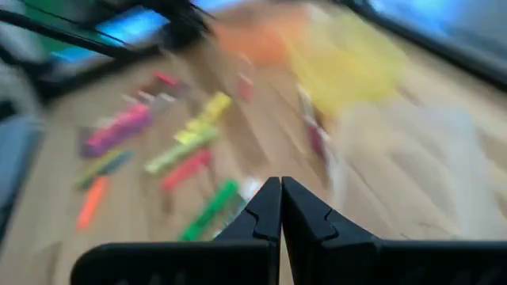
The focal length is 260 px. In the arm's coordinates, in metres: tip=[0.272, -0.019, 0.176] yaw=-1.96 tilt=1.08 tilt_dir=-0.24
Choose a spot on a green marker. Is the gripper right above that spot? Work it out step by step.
Green marker: pixel (227, 191)
Spot straight below the gripper: (322, 281)
Gap right in the image ≈ -0.101 m
Gap up in the image ≈ 0.108 m
Image right, in the arm's axes = (cos(yaw), sin(yaw)) = (cos(-1.96), sin(-1.96)) = (-0.379, -0.925)
Image up, in the arm's axes = (-sin(yaw), cos(yaw)) = (0.925, -0.379)
Move = gap right × image right + gap up × image up = -0.101 × (-0.379, -0.925) + 0.108 × (0.925, -0.379) = (0.138, 0.052) m
Target = tip + move = (0.272, -0.019) + (0.138, 0.052) = (0.410, 0.033) m
Distance to move = √(0.138² + 0.052²) = 0.147 m
Lined up (within 0.02 m)? 0.147 ≥ 0.02, so no
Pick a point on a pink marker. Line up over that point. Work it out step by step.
Pink marker: pixel (200, 159)
Spot straight below the gripper: (322, 281)
Gap right in the image ≈ -0.153 m
Gap up in the image ≈ 0.172 m
Image right, in the arm's axes = (cos(yaw), sin(yaw)) = (cos(-1.96), sin(-1.96)) = (-0.379, -0.925)
Image up, in the arm's axes = (-sin(yaw), cos(yaw)) = (0.925, -0.379)
Move = gap right × image right + gap up × image up = -0.153 × (-0.379, -0.925) + 0.172 × (0.925, -0.379) = (0.217, 0.076) m
Target = tip + move = (0.272, -0.019) + (0.217, 0.076) = (0.489, 0.057) m
Distance to move = √(0.217² + 0.076²) = 0.230 m
Lined up to begin with (within 0.02 m)? 0.230 ≥ 0.02, so no
